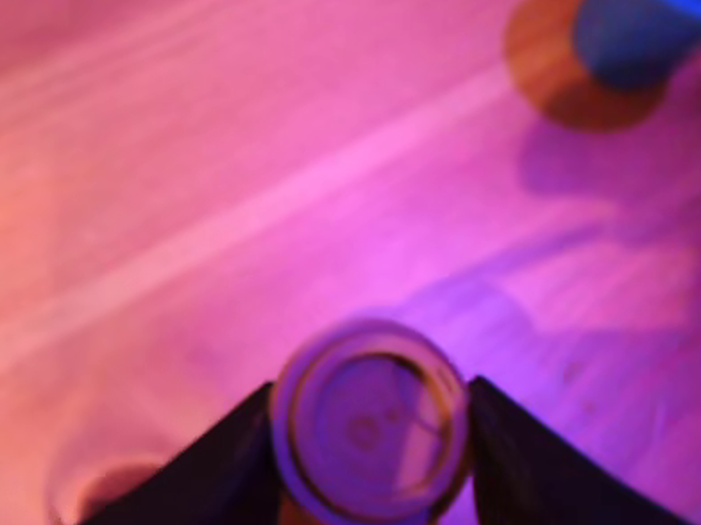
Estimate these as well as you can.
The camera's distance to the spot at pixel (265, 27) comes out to 16.9 centimeters.
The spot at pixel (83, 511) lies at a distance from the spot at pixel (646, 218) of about 12.2 centimeters.
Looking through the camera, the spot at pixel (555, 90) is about 17.4 centimeters away.
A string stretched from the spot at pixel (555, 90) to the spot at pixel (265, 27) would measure 6.4 centimeters.
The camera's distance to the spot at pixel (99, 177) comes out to 15.5 centimeters.
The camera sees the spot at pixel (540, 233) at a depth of 16.4 centimeters.
